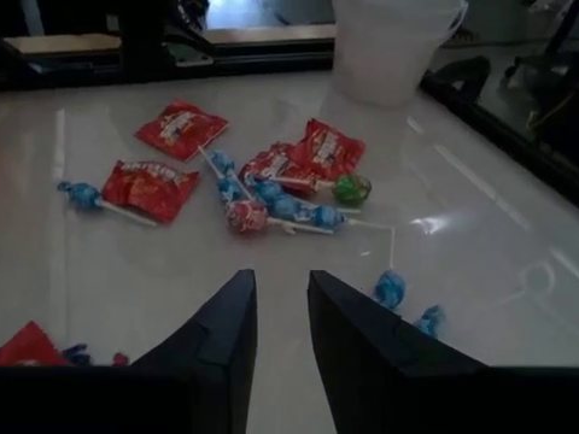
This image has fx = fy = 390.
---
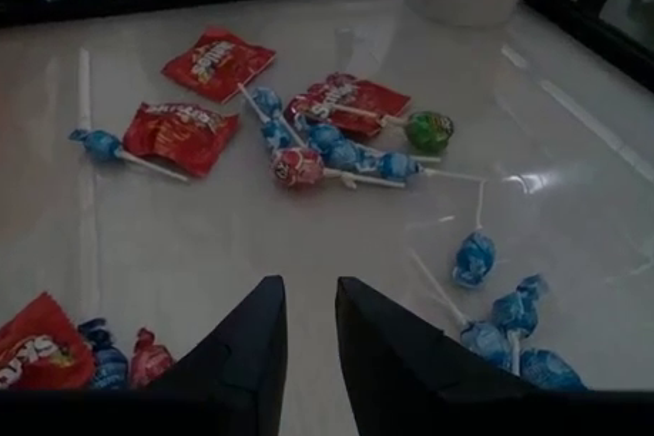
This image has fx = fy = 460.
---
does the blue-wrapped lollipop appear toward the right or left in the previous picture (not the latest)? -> Left.
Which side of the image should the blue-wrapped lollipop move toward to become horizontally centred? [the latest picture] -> Left.
